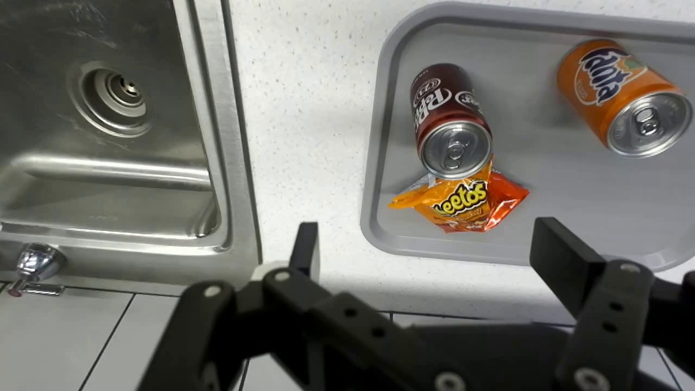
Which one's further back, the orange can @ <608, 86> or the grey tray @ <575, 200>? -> The grey tray.
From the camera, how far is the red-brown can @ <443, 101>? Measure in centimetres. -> 30.6 centimetres.
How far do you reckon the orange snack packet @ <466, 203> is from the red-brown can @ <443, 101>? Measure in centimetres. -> 12.4 centimetres.
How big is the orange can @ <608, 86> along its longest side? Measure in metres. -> 0.113 metres.
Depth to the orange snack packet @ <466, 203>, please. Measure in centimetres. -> 38.9 centimetres.
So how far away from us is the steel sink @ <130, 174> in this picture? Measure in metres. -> 0.605 metres.
